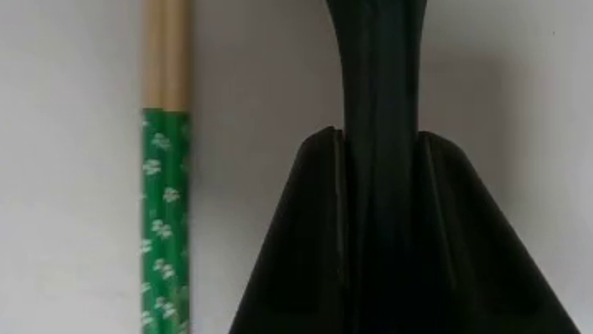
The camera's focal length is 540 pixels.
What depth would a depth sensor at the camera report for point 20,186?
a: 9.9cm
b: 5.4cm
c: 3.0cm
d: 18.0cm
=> d
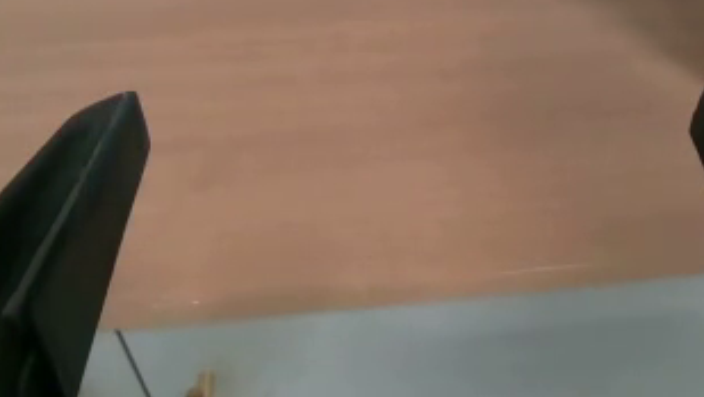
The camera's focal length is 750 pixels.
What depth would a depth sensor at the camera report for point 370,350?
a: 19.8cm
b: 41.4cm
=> b
